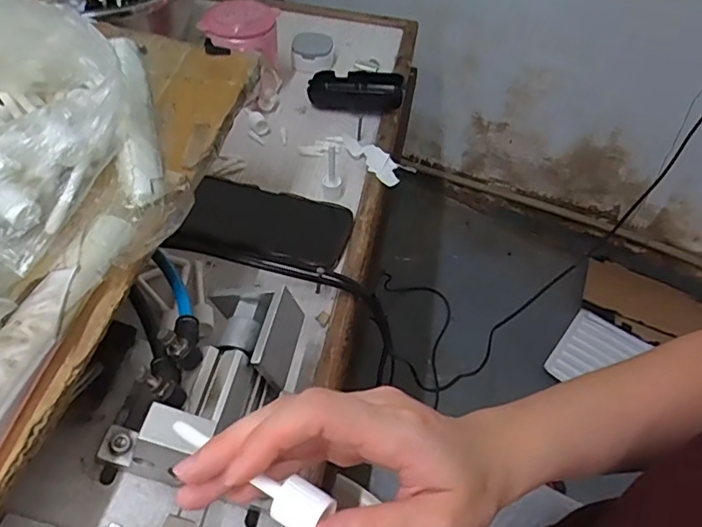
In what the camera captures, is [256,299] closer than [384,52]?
Yes

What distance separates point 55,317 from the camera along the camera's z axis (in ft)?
0.902

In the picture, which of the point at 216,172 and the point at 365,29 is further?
the point at 365,29

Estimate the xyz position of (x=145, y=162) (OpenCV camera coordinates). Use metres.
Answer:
(-0.131, -0.065, 0.352)

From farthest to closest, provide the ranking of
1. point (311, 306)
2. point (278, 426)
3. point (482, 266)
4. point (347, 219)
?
1. point (482, 266)
2. point (347, 219)
3. point (311, 306)
4. point (278, 426)

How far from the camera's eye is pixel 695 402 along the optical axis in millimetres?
300

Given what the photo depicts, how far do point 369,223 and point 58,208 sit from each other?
285 millimetres

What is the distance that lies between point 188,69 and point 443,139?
4.355 ft

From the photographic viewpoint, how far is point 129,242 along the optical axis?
1.033 ft

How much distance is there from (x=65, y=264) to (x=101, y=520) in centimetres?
14.6

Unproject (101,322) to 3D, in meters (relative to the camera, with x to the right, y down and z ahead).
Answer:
(-0.133, 0.031, 0.294)

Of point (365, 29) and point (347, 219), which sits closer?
point (347, 219)

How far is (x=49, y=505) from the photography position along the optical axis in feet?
1.003

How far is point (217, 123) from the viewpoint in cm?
39.6

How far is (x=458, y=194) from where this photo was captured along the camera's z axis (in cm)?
170.1

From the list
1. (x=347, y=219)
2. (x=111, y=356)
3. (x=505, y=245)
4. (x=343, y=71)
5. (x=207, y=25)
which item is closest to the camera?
(x=111, y=356)

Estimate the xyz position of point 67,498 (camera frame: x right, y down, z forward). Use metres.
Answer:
(-0.161, 0.133, 0.311)

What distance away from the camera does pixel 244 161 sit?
1.949 ft

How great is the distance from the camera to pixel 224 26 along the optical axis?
61.0cm

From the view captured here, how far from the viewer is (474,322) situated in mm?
1418

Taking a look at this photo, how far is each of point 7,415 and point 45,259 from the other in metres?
0.101

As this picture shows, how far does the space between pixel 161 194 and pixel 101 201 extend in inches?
1.56

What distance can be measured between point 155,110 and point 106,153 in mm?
56
